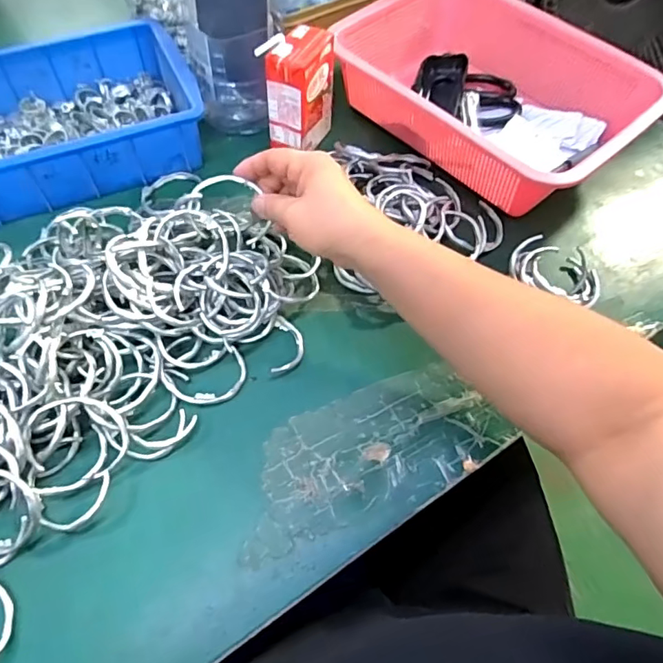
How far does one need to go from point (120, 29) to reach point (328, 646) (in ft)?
1.96

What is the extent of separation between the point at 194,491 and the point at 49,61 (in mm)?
474

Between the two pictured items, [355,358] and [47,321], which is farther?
[355,358]

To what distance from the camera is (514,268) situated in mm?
451

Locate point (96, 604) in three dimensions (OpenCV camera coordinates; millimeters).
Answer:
(-150, 173, 317)

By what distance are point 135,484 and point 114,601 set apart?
0.07 m

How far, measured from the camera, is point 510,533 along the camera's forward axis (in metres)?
0.46

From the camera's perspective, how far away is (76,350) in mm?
374

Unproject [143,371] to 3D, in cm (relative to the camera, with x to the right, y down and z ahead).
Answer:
(-14.8, 3.1, 39.0)

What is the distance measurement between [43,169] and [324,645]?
17.18 inches

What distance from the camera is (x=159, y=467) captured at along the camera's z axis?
1.199 ft

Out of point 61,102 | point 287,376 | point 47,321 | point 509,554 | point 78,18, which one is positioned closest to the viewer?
point 47,321

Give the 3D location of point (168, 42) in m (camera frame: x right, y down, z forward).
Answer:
(-0.173, -0.305, 0.516)

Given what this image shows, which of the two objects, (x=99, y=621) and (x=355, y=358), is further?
(x=355, y=358)

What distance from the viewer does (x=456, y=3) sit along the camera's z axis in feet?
1.91

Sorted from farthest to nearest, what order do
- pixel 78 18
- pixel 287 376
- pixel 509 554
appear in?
pixel 78 18
pixel 509 554
pixel 287 376

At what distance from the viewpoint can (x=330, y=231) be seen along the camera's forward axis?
1.173 feet

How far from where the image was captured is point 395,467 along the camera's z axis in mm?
376

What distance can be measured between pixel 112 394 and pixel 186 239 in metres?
0.14

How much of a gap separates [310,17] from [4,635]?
642mm

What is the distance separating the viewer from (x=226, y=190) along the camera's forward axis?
500 mm

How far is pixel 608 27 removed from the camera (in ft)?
2.21
